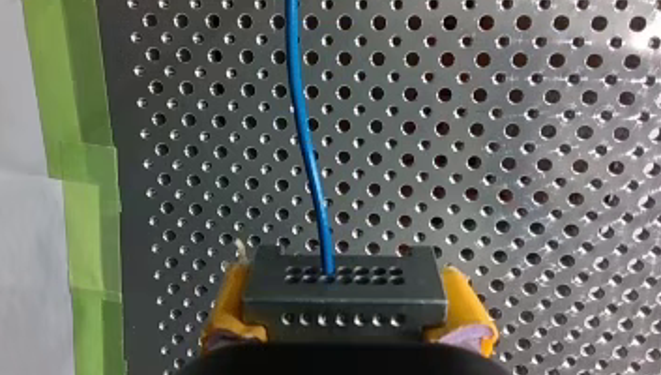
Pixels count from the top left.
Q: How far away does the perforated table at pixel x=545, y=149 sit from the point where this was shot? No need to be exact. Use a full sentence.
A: The distance between the camera and the perforated table at pixel x=545, y=149 comes out to 33 cm.
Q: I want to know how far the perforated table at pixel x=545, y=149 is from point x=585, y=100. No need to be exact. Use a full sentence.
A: From the perforated table at pixel x=545, y=149 to point x=585, y=100 it is 3 cm.
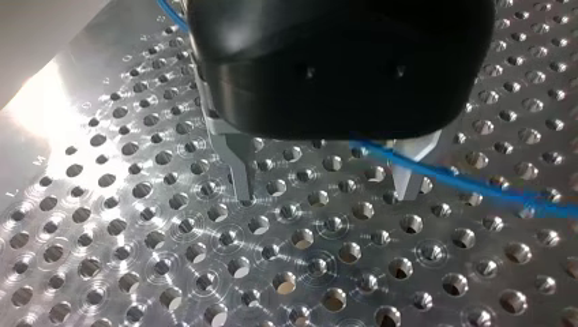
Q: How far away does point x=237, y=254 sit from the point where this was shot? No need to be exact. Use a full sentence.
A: The distance between the camera and point x=237, y=254 comes out to 17 cm.
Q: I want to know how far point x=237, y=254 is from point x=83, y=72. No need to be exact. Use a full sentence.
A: From point x=237, y=254 to point x=83, y=72 it is 16 cm.
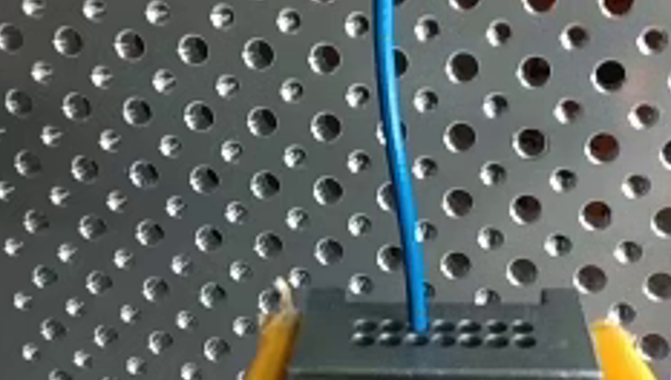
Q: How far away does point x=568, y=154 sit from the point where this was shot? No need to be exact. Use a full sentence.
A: The distance between the camera and point x=568, y=154 comes out to 24 cm.
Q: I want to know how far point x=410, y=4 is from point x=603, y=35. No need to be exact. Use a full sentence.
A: From point x=410, y=4 to point x=603, y=35 it is 5 cm.
